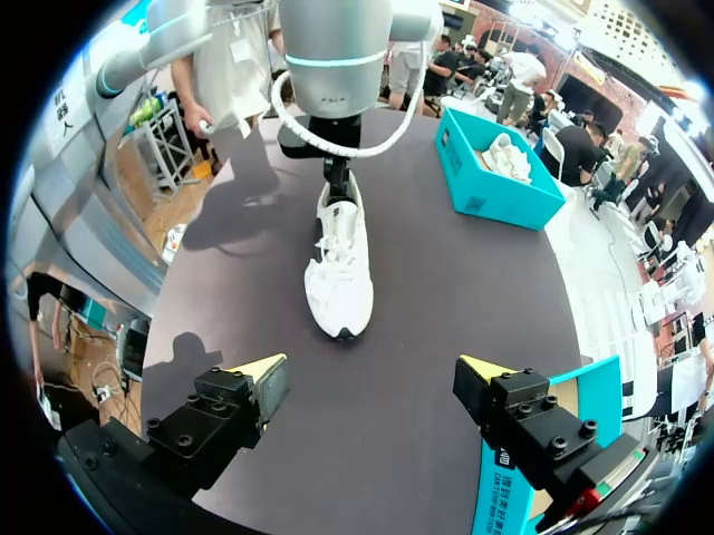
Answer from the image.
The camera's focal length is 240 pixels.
the sneaker near 340,262 range from camera: 14 inches
depth to the spot at 376,454: 11 inches
d(the sneaker near 340,262, the spot at 376,454): 12 inches
lens-to-spot at 547,147 distance: 55 inches
camera proximity the spot at 433,276 vs the spot at 365,386: the spot at 365,386
range the spot at 547,147 to the spot at 365,386: 88 inches
which farther the spot at 289,230 vs the spot at 312,422: the spot at 289,230
